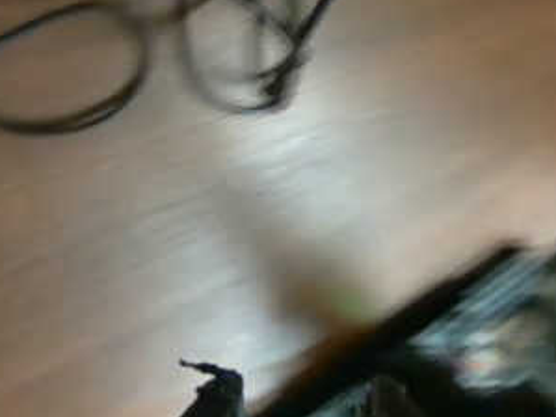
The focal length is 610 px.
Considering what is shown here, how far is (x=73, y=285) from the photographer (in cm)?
31.0

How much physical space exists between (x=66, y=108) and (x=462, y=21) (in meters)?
0.269

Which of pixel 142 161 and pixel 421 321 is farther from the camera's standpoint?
pixel 421 321

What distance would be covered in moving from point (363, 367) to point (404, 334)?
5.5cm

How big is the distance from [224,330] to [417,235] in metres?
0.182

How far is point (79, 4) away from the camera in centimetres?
25.1

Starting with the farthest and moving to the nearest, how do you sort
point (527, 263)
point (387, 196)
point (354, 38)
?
1. point (527, 263)
2. point (387, 196)
3. point (354, 38)

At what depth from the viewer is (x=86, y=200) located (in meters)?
0.293

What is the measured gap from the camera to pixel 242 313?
1.301 ft

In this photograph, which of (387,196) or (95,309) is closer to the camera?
(95,309)

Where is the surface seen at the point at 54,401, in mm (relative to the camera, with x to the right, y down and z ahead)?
(-120, 104, 336)

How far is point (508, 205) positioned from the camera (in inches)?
22.03

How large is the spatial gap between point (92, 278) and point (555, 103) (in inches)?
16.82

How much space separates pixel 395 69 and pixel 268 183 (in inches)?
4.42

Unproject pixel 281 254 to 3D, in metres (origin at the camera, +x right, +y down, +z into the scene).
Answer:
(0.003, 0.029, 0.395)

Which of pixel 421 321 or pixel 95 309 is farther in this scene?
pixel 421 321

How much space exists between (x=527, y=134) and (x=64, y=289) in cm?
40.7

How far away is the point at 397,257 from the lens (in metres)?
0.480

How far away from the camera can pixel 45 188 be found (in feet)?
0.914

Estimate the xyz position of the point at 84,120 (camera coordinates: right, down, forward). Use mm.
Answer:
(-86, -40, 275)

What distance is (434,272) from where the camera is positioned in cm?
52.9

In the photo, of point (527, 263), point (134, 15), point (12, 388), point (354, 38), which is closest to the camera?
point (134, 15)

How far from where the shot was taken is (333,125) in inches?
14.63
